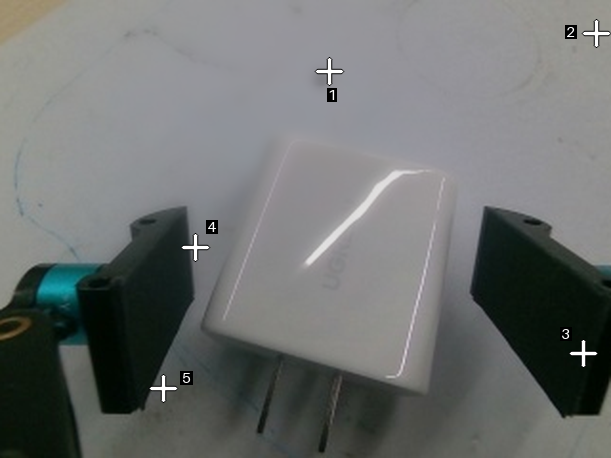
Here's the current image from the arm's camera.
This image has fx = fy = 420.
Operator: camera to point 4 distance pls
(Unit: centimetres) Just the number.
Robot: 11.5
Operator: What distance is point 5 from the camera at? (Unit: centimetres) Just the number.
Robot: 10.1
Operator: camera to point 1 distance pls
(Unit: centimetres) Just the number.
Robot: 14.0
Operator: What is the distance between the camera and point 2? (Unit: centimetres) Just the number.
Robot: 15.0
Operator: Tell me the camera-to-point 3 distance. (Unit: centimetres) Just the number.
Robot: 6.5
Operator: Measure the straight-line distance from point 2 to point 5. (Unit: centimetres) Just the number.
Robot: 18.4
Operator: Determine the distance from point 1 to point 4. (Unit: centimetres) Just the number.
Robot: 7.4
